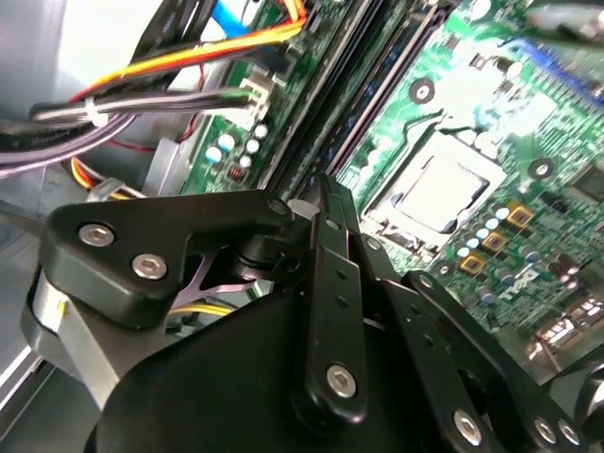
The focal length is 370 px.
Operator: How far does the camera sit from the spot at column 363, row 178, in meters?
Robot: 0.196 m
Operator: Tell me the distance between the camera and the spot at column 121, row 335. I need it in meters.
Robot: 0.069 m
Operator: distance camera the spot at column 213, row 95
I need it in meters.
Robot: 0.141 m
Operator: Need depth of the spot at column 91, row 61 from the camera. I need it in meters.
Robot: 0.191 m
Operator: What's the z-distance of the spot at column 450, row 203 from the camera, in meters?
Robot: 0.195 m
Operator: camera to the spot at column 396, row 72 distance pls
I need it in meters.
Robot: 0.165 m
